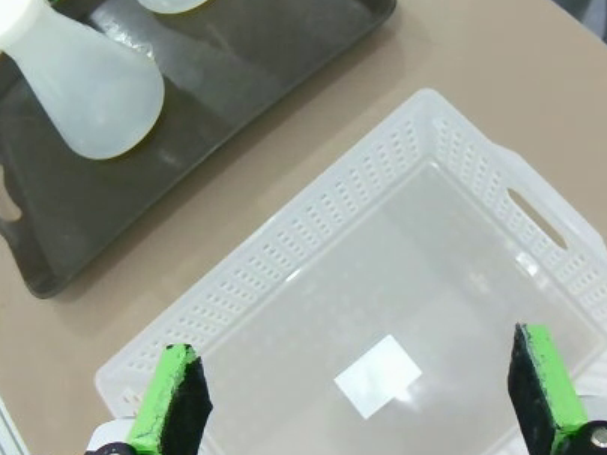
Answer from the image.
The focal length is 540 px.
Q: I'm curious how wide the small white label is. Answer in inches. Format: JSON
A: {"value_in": 2.0}
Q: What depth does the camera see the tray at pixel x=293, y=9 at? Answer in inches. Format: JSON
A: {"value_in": 18.0}
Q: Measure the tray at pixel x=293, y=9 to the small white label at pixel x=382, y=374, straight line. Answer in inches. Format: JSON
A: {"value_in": 12.5}
